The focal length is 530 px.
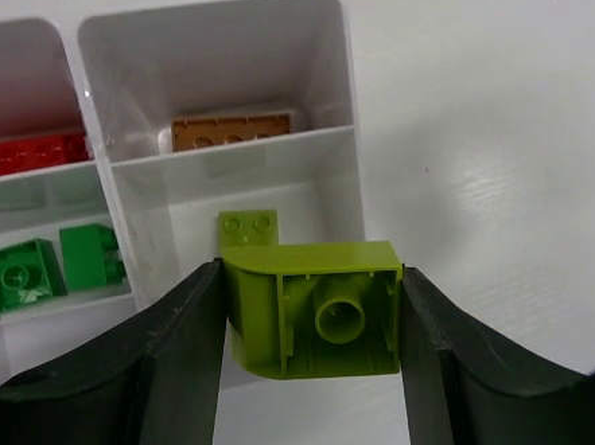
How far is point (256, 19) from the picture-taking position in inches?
7.86

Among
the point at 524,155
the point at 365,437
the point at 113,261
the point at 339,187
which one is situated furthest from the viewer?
the point at 524,155

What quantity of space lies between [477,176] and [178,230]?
18.4 centimetres

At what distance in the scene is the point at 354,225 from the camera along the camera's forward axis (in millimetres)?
234

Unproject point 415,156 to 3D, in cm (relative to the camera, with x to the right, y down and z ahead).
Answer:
(7.3, -4.1, 32.2)

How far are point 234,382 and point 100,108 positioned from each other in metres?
0.165

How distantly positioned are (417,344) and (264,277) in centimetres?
4.7

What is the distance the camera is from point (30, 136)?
29.7cm

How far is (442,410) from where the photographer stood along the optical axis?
0.079 meters

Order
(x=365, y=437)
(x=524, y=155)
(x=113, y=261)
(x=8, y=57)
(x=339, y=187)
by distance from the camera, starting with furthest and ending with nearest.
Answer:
1. (x=524, y=155)
2. (x=365, y=437)
3. (x=113, y=261)
4. (x=339, y=187)
5. (x=8, y=57)

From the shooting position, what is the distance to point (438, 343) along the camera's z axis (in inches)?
3.42

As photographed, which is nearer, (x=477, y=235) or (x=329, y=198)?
(x=329, y=198)

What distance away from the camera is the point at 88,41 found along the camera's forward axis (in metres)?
0.189

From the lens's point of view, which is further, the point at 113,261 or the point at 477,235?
the point at 477,235

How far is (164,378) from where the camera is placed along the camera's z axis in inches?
3.44

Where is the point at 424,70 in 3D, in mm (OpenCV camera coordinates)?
(81, -97, 328)

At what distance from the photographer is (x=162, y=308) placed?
0.363 feet

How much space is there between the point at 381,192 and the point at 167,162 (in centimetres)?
15.1

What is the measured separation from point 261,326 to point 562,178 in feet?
0.879

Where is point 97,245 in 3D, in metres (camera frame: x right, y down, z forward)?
(-0.099, 0.011, 0.271)

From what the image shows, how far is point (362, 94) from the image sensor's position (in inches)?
12.80

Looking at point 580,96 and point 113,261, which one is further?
point 580,96

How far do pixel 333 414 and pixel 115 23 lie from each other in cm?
23.0
